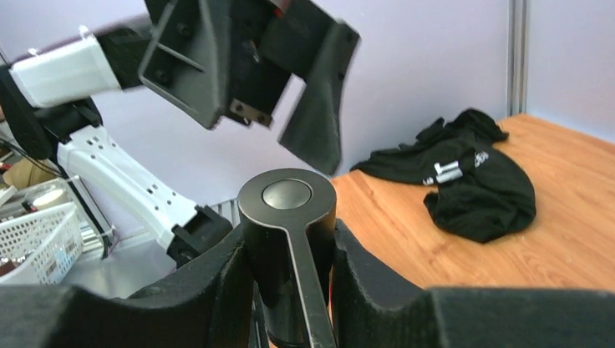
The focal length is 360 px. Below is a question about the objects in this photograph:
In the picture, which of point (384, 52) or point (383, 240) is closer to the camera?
point (383, 240)

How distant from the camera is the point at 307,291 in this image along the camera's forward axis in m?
0.09

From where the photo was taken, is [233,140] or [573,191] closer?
[573,191]

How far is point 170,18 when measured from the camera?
0.21m

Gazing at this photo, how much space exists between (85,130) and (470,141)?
25.49 inches

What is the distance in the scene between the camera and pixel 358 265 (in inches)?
3.67

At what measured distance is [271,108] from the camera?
0.28 m

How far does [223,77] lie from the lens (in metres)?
0.18

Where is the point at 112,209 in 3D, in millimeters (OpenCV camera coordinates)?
(-425, 77, 779)

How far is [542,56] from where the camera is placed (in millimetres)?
786

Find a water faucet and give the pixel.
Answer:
(285,208)

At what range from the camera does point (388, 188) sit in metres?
0.73

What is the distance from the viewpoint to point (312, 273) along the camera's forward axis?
89 mm

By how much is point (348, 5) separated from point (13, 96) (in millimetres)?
577

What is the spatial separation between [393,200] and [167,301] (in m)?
0.65

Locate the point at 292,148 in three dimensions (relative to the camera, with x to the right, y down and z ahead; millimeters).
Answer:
(-10, -18, 250)

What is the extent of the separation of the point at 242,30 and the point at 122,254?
682 millimetres
